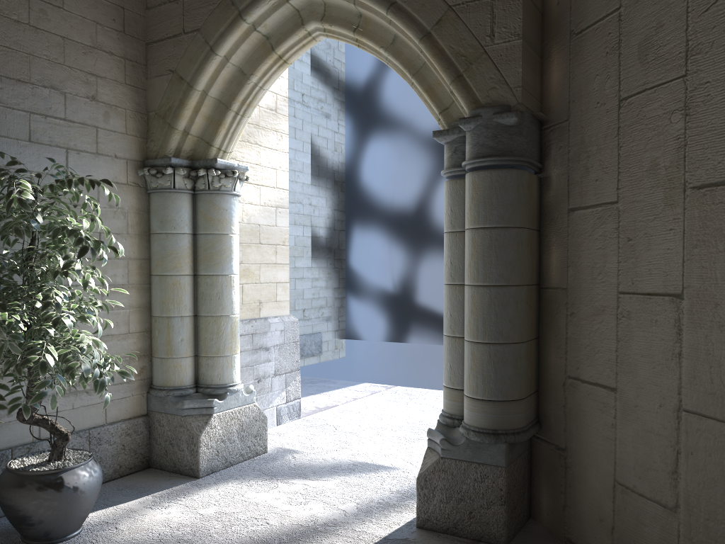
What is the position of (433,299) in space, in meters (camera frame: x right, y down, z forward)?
(0.53, -0.01, 4.71)

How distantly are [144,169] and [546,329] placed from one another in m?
2.25

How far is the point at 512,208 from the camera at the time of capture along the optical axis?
249 cm

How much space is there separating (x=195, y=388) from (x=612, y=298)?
2.31 metres

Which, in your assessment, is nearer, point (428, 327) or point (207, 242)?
point (207, 242)

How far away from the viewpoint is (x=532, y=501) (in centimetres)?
282

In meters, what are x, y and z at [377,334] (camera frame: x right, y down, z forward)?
(0.12, 0.26, 4.96)

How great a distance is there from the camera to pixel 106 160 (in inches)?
130

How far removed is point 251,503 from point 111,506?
0.66 meters

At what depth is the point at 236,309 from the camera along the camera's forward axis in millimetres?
3613

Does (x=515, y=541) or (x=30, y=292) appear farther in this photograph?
(x=515, y=541)

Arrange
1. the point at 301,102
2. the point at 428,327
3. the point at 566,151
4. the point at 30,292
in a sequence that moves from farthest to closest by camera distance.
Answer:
the point at 301,102, the point at 428,327, the point at 566,151, the point at 30,292

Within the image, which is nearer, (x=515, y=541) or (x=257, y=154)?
(x=515, y=541)

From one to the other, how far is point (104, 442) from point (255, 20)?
232 centimetres

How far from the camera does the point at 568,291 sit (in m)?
2.52

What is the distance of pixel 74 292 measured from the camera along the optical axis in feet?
8.69

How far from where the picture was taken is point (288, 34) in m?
3.19

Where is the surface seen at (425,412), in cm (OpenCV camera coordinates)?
(50, 88, 498)

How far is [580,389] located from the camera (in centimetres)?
245

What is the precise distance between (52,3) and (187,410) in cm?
214

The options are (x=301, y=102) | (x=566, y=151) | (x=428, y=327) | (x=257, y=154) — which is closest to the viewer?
(x=566, y=151)

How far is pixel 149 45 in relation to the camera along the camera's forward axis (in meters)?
3.48

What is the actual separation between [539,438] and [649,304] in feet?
3.02
